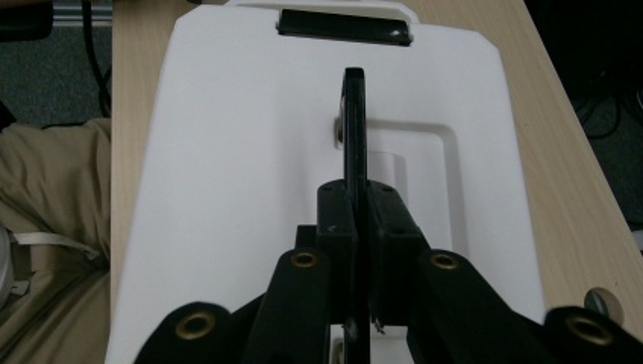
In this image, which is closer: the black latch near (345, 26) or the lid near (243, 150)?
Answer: That's the lid.
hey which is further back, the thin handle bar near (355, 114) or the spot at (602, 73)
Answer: The spot at (602, 73) is farther.
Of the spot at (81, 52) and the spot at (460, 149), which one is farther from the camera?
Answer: I'd go with the spot at (81, 52).
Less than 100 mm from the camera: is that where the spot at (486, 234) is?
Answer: Nope
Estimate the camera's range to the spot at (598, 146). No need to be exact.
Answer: I'd estimate 1318 mm.
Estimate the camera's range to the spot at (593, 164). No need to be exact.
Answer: Roughly 448 mm from the viewpoint.
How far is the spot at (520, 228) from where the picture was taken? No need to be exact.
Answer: Close to 142 mm.
